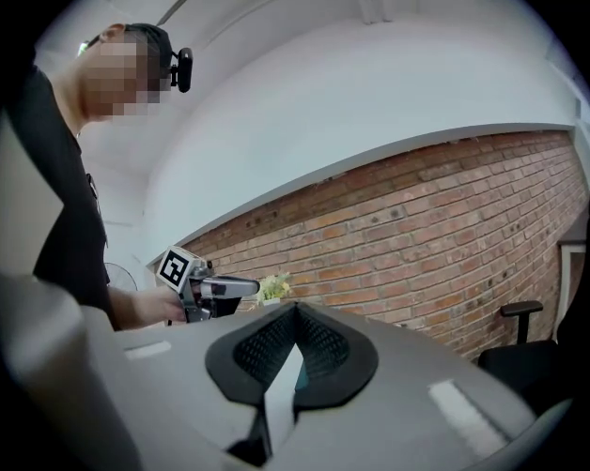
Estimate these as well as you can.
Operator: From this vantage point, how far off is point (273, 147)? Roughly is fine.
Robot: 0.60 m
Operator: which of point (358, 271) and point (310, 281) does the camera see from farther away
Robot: Point (310, 281)
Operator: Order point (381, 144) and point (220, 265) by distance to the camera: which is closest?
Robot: Point (381, 144)
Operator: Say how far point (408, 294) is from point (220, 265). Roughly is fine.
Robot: 1.08 m
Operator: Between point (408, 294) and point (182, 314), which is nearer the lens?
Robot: Point (182, 314)
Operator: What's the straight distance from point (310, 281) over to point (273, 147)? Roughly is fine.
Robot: 0.65 m
